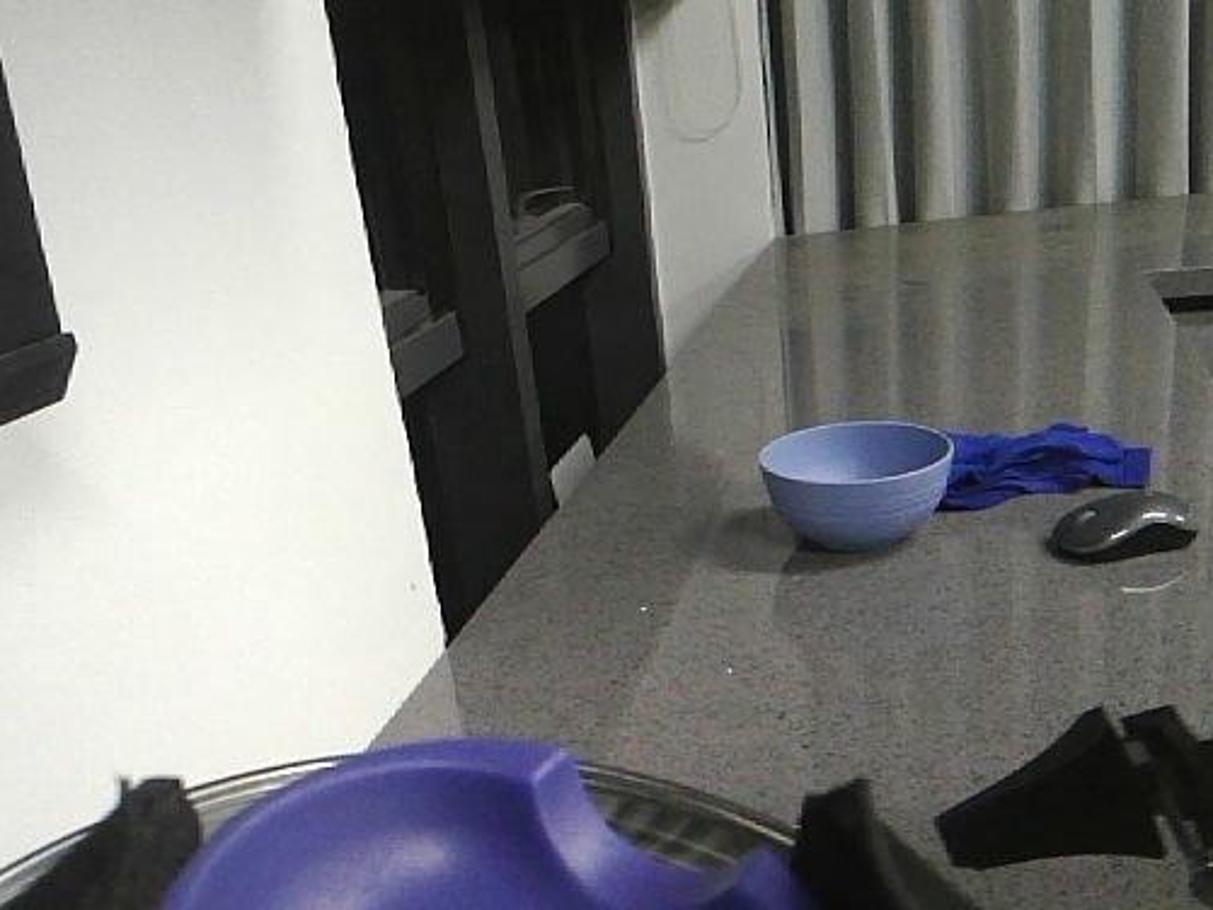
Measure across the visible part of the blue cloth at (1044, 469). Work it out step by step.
Real span ≈ 5.5 cm
Edge pixels: (1042, 430), (1046, 493)
Apparent span = sqrt((1046 - 1042)^2 + (493 - 430)^2) = 63 px
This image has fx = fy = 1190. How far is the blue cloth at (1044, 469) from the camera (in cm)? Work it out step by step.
Distance = focal length * real span / apparent span = 1190 * 5.5 / 63 = 103.9 cm
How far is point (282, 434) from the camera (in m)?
0.658
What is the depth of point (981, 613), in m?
0.804
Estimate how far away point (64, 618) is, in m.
0.500
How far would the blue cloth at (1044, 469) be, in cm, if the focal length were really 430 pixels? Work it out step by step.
Distance = focal length * real span / apparent span = 430 * 5.5 / 63 = 37.5 cm
